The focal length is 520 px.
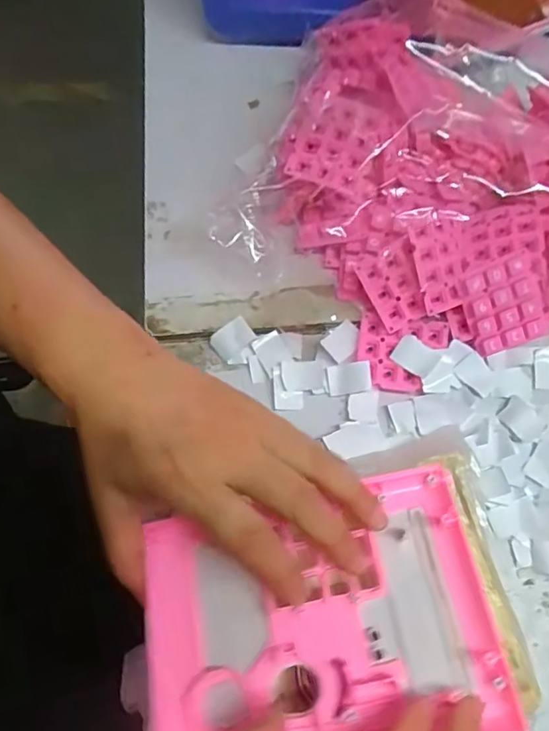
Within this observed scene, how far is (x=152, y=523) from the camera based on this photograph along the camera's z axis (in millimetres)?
272

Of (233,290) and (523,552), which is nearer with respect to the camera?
(523,552)

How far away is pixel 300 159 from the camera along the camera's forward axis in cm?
34.8

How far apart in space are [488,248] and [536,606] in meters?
0.234

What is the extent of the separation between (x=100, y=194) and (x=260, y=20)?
1.258 m

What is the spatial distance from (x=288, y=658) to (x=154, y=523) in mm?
98

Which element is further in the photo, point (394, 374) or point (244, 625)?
point (394, 374)

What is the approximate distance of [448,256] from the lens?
0.338 m

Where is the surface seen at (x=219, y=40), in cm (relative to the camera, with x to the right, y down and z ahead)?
(-4.3, -27.2, 49.3)

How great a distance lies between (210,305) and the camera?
0.379 metres

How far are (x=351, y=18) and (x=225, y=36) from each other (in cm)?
14.4

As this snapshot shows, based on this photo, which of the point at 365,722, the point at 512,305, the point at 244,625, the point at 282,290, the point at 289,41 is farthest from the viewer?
the point at 289,41

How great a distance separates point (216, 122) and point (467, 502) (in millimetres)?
508

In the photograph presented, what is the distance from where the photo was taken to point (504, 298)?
0.334 meters

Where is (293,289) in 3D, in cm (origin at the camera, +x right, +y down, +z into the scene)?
(1.5, -5.2, 38.0)

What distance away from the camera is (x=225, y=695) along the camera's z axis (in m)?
0.232

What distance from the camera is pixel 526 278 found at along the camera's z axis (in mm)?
328

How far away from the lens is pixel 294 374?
1.178 feet

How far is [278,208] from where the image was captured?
0.391 metres

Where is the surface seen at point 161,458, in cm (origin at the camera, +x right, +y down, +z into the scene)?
(-4.9, 4.3, 23.4)

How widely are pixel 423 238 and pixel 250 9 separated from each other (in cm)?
26.4

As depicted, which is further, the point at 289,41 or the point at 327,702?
the point at 289,41

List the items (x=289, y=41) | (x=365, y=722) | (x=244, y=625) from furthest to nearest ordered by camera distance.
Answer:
1. (x=289, y=41)
2. (x=244, y=625)
3. (x=365, y=722)
